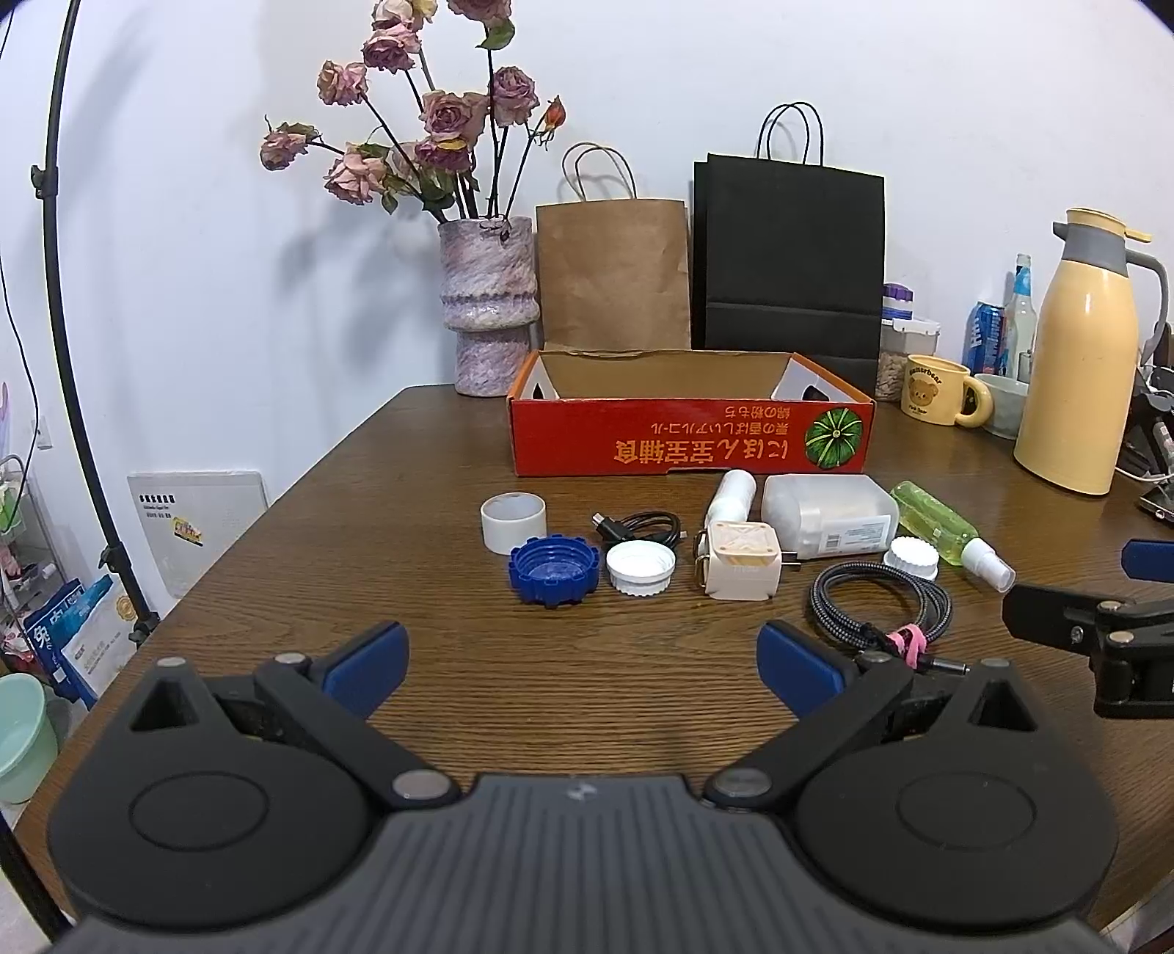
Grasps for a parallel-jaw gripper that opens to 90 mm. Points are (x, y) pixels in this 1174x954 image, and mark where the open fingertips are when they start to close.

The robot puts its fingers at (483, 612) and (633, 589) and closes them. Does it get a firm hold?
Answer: No

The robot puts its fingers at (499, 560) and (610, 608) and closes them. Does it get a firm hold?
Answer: Yes

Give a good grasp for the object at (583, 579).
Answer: [[494, 583], [617, 577]]

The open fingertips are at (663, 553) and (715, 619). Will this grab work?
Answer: No

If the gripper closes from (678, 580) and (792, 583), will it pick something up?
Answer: Yes

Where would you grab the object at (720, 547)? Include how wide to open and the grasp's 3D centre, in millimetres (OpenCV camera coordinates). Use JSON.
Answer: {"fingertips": [[679, 570], [787, 574]], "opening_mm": 68, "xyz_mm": [91, 50, 323]}

